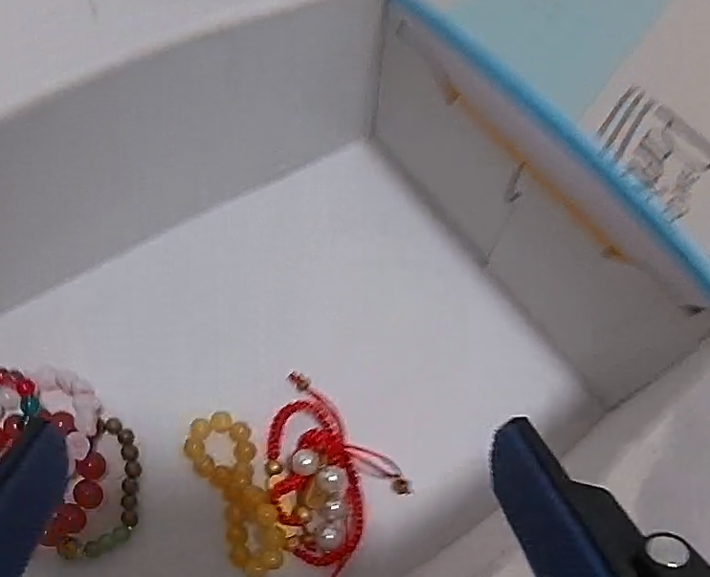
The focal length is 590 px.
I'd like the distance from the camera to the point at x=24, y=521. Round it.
3 inches

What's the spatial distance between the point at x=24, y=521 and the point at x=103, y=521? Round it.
7 inches

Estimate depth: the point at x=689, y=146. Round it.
17 inches

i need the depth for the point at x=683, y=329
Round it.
9 inches

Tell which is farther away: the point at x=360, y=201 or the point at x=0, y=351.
the point at x=360, y=201

